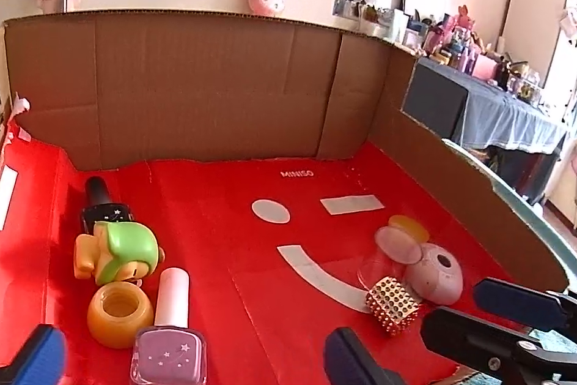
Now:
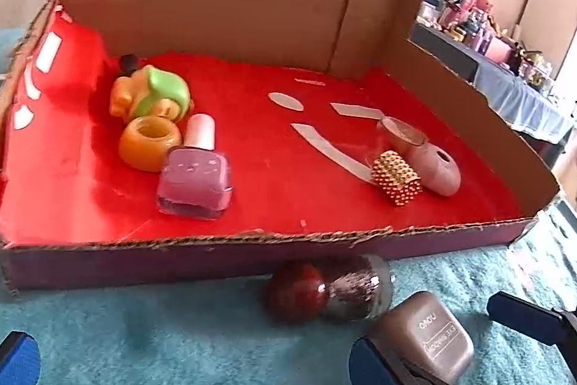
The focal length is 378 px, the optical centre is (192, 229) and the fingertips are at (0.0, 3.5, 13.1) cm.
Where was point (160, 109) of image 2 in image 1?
[127, 273]
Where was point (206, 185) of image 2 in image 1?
[179, 380]
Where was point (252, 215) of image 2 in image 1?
out of view
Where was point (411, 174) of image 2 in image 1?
[408, 305]
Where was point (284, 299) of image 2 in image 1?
out of view
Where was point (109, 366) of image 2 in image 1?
out of view
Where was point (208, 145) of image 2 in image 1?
[181, 317]
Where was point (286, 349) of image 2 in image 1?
out of view
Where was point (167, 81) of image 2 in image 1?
[131, 237]
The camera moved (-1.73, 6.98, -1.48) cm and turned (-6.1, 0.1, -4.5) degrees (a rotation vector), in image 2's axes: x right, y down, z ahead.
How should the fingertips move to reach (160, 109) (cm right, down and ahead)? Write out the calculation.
In image 1: (127, 273)
Lens distortion: small
Without the rotation = (127, 273) rotated by (6.1, -0.1, 4.5) degrees = (125, 227)
Disparity in y = 227 - 109 = 118 px
Pixels from centre = 227 - 229 = -2 px
Depth = (focal length * move down - pixels from centre * move ahead) / disparity = (378 * 6.98 - (-2) * (-1.48)) / 118 = (2638.44 - 2.96) / 118 = 2635.48 / 118 = 22.3 cm
Right of the camera: about -2.0 cm
Down from the camera: about -7.3 cm
From the fingertips = (right, down, depth) - fingertips = (-2.0, -7.3, 22.3) - (0.0, 3.5, 13.1) = (-2.0, -10.8, 9.2) cm
Between the fingers? no
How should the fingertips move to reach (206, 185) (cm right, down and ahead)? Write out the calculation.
In image 1: (179, 380)
Lens distortion: small
Without the rotation = (179, 380) rotated by (6.1, -0.1, 4.5) degrees = (169, 334)
Disparity in y = 334 - 185 = 149 px
Pixels from centre = 334 - 229 = 105 px
Depth = (focal length * move down - pixels from centre * move ahead) / disparity = (378 * 6.98 - 105 * (-1.48)) / 149 = (2638.44 - (-155.4)) / 149 = 2793.84 / 149 = 18.8 cm
Right of the camera = (x - centre x) * depth / focal length = (206 - 192) * 18.8 / 378 = 0.7 cm
Down from the camera = (y - centre y) * depth / focal length = (185 - 229) * 18.8 / 378 = -2.2 cm
From the fingertips = (right, down, depth) - fingertips = (0.7, -2.2, 18.8) - (0.0, 3.5, 13.1) = (0.7, -5.7, 5.7) cm
Between the fingers? no
